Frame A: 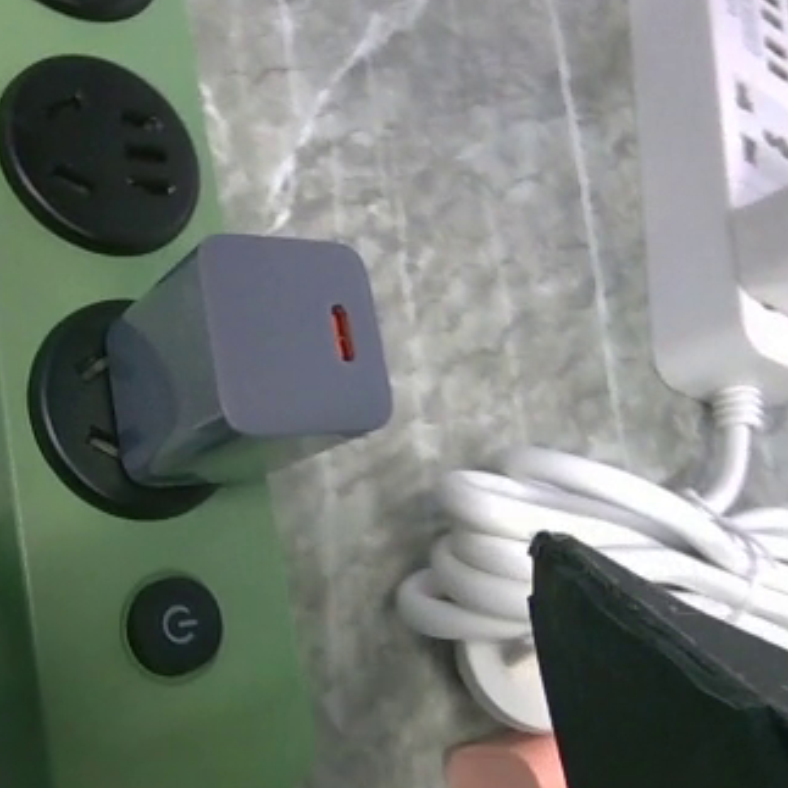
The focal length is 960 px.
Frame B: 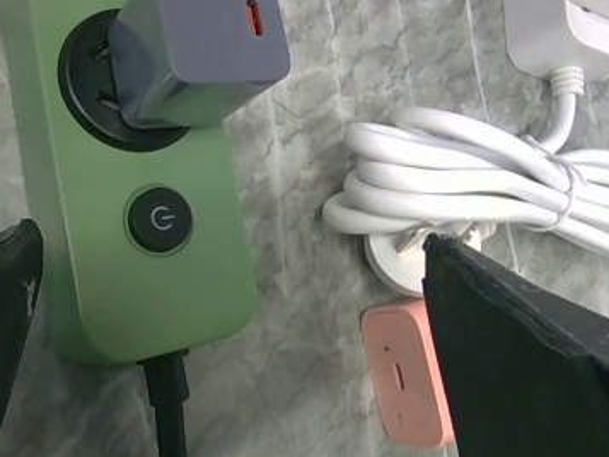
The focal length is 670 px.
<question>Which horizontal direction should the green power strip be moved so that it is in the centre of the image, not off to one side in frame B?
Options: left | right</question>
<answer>right</answer>
